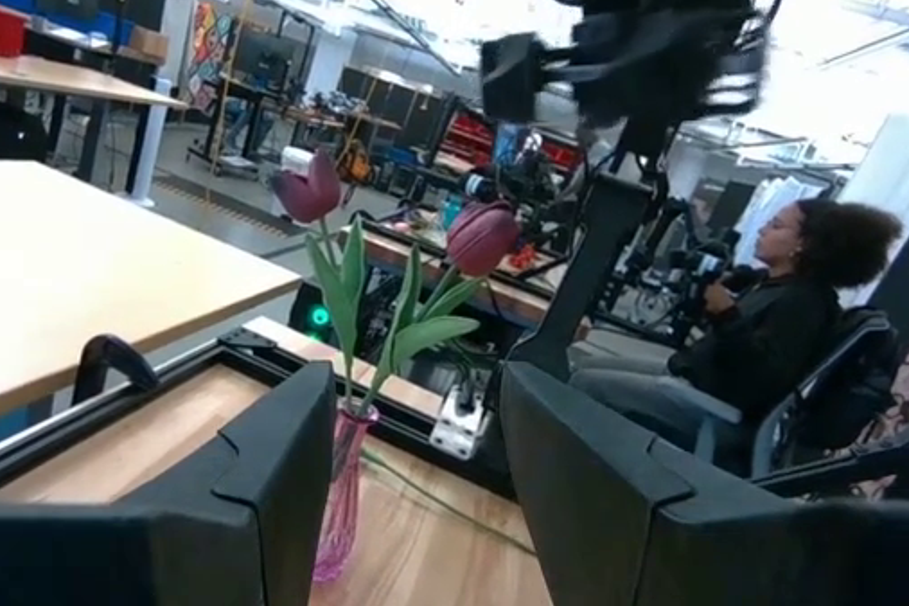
Prompt: For the log: distance between the pink vase @ <338, 529> and the green leaf @ <430, 331>? Reply in plain English.
Response: I get 195 mm.

Prompt: open gripper how much for the maroon tulip @ <485, 229>? Reply in plain English.
Response: 46 mm, roughly.

Prompt: camera to the green leaf @ <430, 331> distance pls
Reply in plain English.
Response: The camera is 383 mm from the green leaf @ <430, 331>.

Prompt: Which one's nearer, the maroon tulip @ <485, 229> or the pink vase @ <338, 529>? Reply in plain English.
Response: That's the maroon tulip.

